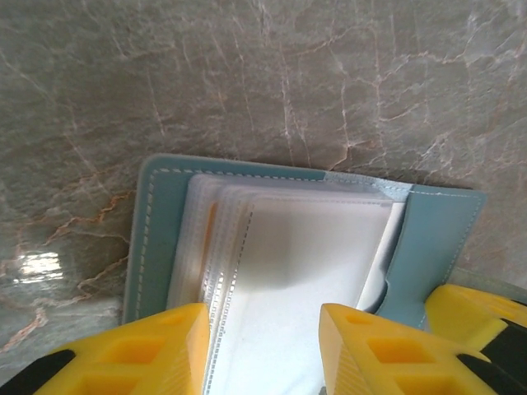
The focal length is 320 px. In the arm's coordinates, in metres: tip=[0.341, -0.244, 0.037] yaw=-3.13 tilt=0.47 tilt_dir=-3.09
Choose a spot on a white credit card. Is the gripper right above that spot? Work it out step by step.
White credit card: at (314, 263)
Where the gripper would land: (252, 301)
Offset right in the image ≈ 0.022 m
Offset up in the image ≈ 0.007 m
Image right, in the arm's axes = (cos(yaw), sin(yaw)) = (cos(-3.13), sin(-3.13)) = (-1.000, -0.012)
Image up, in the arm's axes = (-sin(yaw), cos(yaw)) = (0.012, -1.000)
Move = offset right * image right + offset up * image up = 0.022 * (-1.000, -0.012) + 0.007 * (0.012, -1.000) = (-0.022, -0.007) m
New position = tip + move = (0.341, -0.244) + (-0.022, -0.007) = (0.319, -0.251) m
Distance to move = sqrt((-0.022)^2 + (-0.007)^2) = 0.023 m
Lined up (within 0.02 m)? 0.023 >= 0.02, so no
